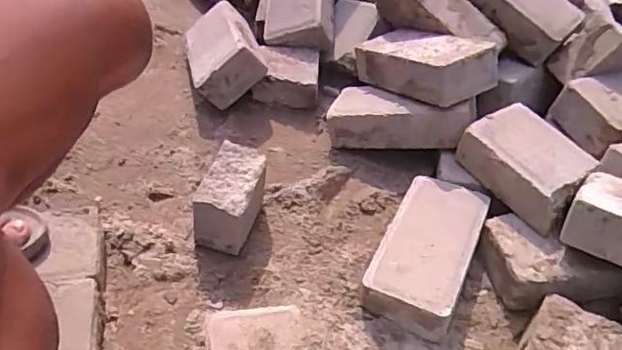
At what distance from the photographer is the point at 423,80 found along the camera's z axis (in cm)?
75.5

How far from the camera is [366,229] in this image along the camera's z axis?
2.471 ft

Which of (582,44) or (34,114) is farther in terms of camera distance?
(582,44)

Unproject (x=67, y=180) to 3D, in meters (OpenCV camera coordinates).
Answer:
(-0.342, 0.008, 0.754)

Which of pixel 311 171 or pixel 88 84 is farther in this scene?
pixel 311 171

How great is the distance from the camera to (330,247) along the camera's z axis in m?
0.728

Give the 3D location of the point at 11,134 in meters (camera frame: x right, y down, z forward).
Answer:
(-0.205, -0.027, 0.365)

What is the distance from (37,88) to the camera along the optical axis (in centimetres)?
35.3

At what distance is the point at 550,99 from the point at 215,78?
0.509 m

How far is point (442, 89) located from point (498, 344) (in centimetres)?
33.1

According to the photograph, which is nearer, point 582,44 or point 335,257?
point 335,257

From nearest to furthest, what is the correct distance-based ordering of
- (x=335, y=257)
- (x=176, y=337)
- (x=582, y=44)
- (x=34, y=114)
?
(x=34, y=114)
(x=176, y=337)
(x=335, y=257)
(x=582, y=44)

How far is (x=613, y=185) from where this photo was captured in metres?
0.664

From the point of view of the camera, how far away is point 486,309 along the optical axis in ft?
2.246

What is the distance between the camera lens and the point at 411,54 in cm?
79.1

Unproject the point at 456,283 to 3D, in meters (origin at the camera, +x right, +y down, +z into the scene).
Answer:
(0.167, 0.125, 0.630)

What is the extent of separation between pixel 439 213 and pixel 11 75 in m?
0.525

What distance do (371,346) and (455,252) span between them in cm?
15.0

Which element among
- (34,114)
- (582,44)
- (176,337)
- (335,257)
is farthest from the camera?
(582,44)

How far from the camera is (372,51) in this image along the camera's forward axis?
84.2 cm

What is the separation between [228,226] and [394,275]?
8.22 inches

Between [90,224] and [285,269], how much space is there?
9.70 inches

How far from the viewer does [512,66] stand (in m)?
0.874
